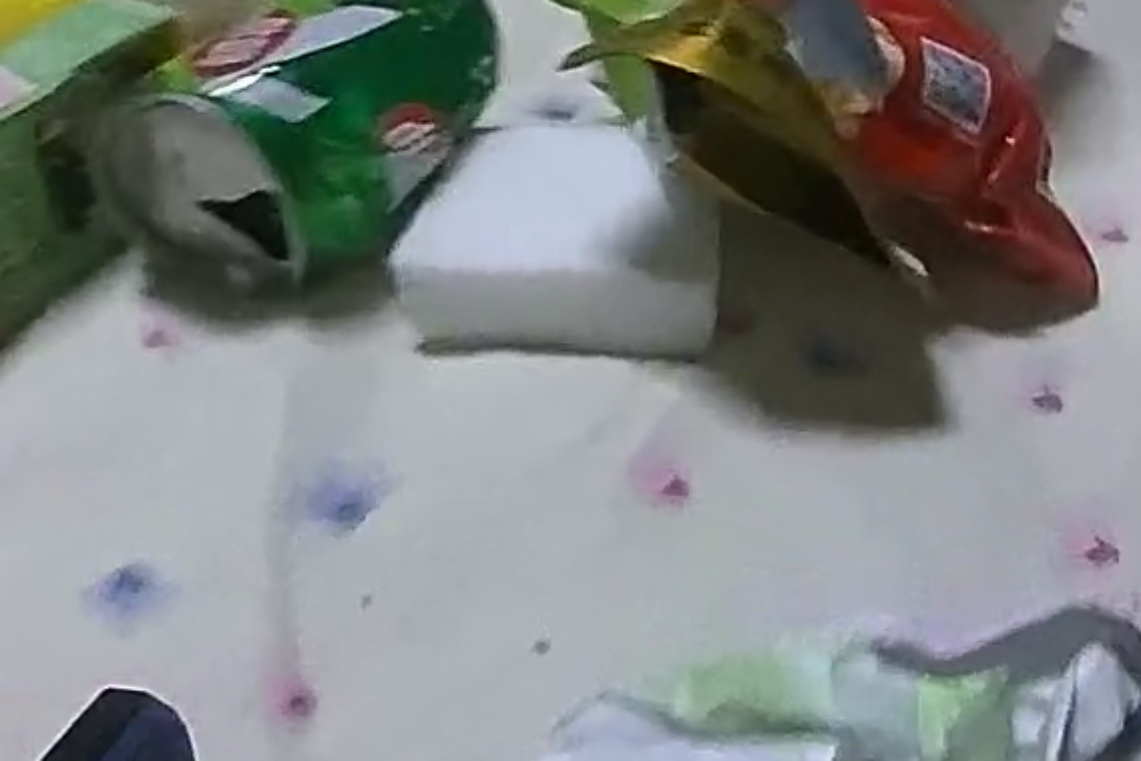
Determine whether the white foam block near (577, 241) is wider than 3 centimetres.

yes

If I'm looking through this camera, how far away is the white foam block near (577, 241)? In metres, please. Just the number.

0.240

